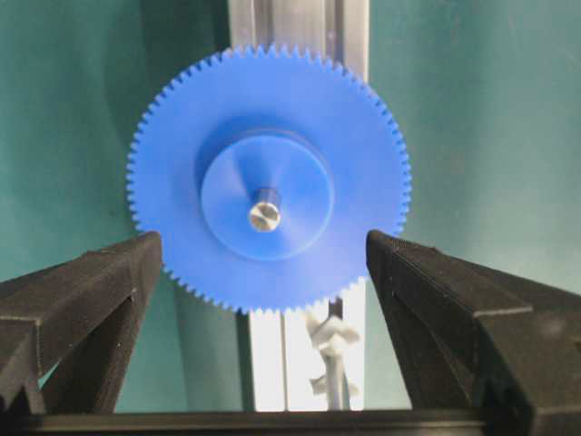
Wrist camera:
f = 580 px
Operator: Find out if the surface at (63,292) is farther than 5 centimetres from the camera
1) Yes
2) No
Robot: 1)
